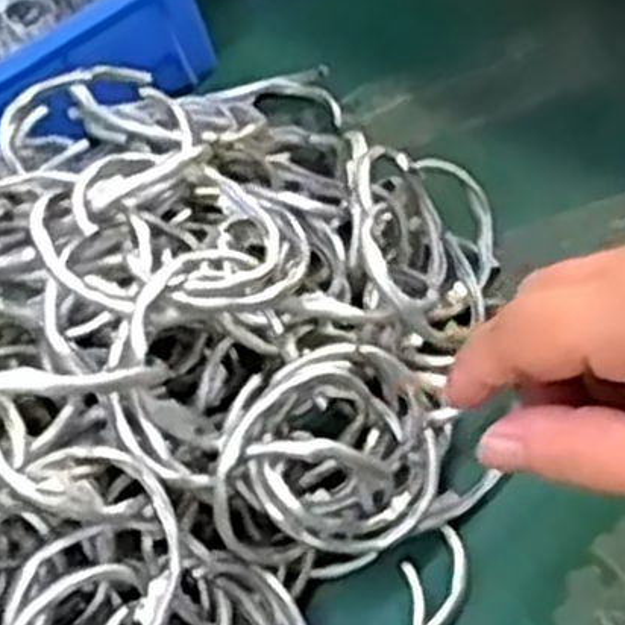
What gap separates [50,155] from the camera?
0.451 metres

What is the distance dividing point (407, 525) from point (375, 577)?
0.107 ft

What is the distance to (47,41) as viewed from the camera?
20.22 inches

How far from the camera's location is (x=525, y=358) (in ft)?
0.973

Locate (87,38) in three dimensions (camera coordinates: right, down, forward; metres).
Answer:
(-0.096, -0.118, 0.511)

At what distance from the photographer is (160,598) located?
36.0cm

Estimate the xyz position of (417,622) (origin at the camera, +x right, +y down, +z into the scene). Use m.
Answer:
(0.036, 0.104, 0.396)

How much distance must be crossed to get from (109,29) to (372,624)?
0.275 meters

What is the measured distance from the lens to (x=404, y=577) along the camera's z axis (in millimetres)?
407

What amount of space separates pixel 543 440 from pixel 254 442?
0.101 metres

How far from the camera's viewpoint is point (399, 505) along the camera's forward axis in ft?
1.273

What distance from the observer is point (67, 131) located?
17.68 inches

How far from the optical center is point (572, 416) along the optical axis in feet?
0.989

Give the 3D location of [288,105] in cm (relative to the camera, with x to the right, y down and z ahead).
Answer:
(-1.0, -9.5, 53.5)

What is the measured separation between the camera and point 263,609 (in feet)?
1.265
